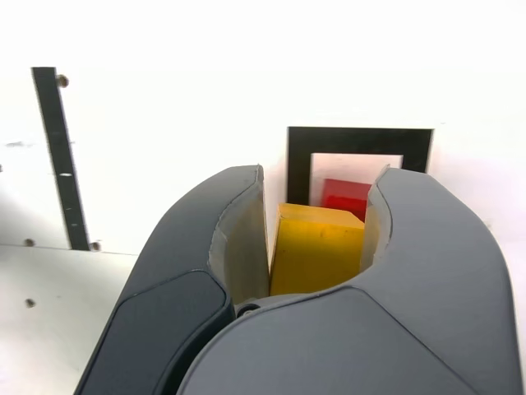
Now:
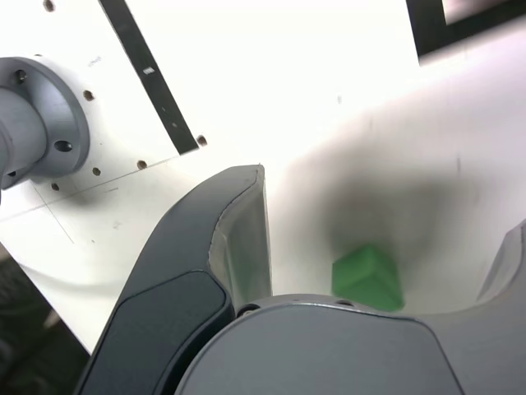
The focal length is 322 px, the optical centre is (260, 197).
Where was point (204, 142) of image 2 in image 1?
[97, 248]
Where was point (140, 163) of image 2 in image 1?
[27, 241]
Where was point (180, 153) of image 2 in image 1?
[72, 248]
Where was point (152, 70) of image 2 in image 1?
[68, 174]
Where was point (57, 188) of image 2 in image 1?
out of view
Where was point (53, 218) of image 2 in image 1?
out of view
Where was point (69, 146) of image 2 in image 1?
out of view
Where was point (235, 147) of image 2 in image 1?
[123, 263]
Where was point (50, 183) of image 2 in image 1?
out of view
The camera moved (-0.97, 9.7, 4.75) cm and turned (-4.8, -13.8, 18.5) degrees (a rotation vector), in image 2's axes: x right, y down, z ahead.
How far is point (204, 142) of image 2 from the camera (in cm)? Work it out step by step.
In image 1: (97, 248)
Lens distortion: small
Without the rotation = (97, 248) rotated by (4.8, 13.8, -18.5) degrees = (203, 251)
Disparity in y = 251 - 142 = 109 px
Pixels from centre = 251 - 197 = 54 px
Depth = (focal length * move down - pixels from centre * move ahead) / disparity = (322 * 9.7 - 54 * 4.75) / 109 = (3123.4 - 256.5) / 109 = 2866.9 / 109 = 26.3 cm
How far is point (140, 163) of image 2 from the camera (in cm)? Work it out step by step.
In image 1: (27, 241)
Lens distortion: small
Without the rotation = (27, 241) rotated by (4.8, 13.8, -18.5) degrees = (148, 261)
Disparity in y = 261 - 163 = 98 px
Pixels from centre = 261 - 197 = 64 px
Depth = (focal length * move down - pixels from centre * move ahead) / disparity = (322 * 9.7 - 64 * 4.75) / 98 = (3123.4 - 304) / 98 = 2819.4 / 98 = 28.8 cm
